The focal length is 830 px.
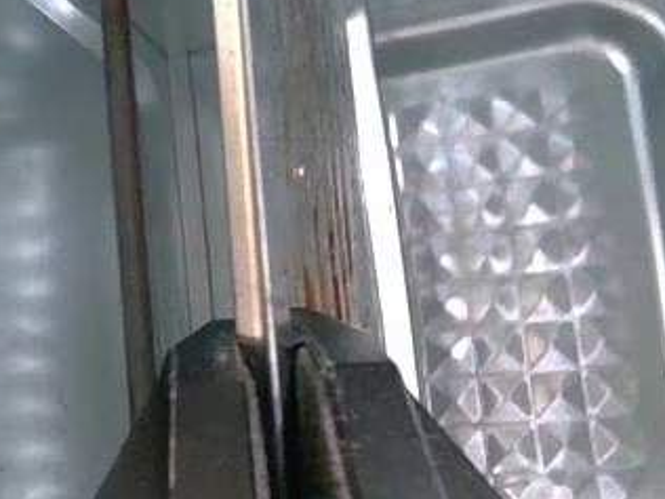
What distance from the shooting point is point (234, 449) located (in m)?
0.067

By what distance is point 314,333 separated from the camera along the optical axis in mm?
83

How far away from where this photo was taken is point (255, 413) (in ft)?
0.234

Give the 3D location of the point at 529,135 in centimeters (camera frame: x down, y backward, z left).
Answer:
(-4.2, -32.8, -7.2)

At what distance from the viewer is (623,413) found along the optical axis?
30.9 cm

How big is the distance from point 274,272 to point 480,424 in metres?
0.247

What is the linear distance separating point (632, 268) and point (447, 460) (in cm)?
26.4

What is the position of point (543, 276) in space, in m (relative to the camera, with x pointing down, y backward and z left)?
(0.010, -0.322, -0.076)

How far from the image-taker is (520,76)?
0.334 metres

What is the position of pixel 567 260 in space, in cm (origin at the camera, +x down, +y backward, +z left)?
(0.4, -32.2, -8.4)

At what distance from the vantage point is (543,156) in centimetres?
32.7

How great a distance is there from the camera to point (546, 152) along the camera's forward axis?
327 mm

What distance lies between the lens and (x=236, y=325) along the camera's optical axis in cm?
8.3

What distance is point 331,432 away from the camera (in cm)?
7.0
